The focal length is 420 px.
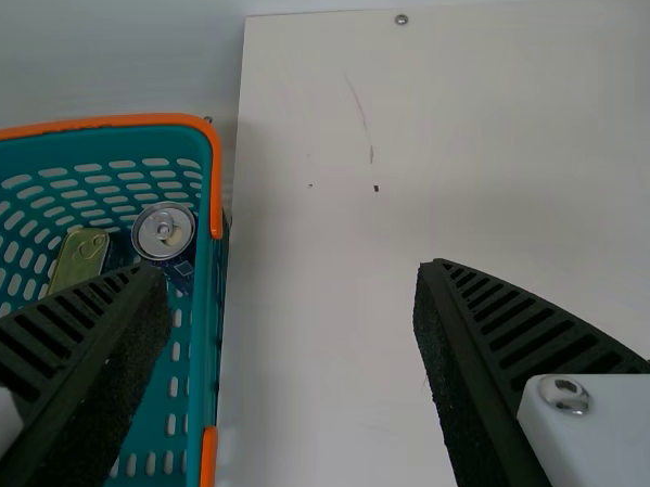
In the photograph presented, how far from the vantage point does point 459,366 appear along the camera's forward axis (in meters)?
0.08

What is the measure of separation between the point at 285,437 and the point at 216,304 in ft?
0.35

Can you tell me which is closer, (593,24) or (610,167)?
(610,167)

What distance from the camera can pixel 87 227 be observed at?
472 mm

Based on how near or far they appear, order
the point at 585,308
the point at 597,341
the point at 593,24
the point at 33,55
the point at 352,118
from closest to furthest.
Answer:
the point at 597,341 → the point at 585,308 → the point at 352,118 → the point at 593,24 → the point at 33,55

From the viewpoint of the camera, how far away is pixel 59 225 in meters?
0.46

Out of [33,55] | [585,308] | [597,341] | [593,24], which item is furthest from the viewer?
[33,55]

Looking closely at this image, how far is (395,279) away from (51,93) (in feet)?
1.71

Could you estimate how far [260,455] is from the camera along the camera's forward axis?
0.982 ft

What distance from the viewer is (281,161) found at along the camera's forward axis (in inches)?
15.27

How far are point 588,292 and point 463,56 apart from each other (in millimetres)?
253

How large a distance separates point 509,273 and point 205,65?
42.2 cm

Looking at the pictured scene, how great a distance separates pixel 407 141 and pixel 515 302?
0.32m

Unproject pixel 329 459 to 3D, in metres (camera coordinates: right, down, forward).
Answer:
(0.003, 0.150, 0.297)

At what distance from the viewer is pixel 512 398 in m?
0.07

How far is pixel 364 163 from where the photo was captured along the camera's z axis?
0.38 meters

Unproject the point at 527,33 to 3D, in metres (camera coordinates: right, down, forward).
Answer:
(0.210, -0.218, 0.432)

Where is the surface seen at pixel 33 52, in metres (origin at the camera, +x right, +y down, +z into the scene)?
(-0.346, -0.226, 0.488)

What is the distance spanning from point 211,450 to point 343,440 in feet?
0.32

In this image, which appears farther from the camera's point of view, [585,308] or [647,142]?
[647,142]

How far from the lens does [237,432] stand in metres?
0.30

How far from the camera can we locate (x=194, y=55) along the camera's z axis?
19.74 inches

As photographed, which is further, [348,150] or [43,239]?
[43,239]
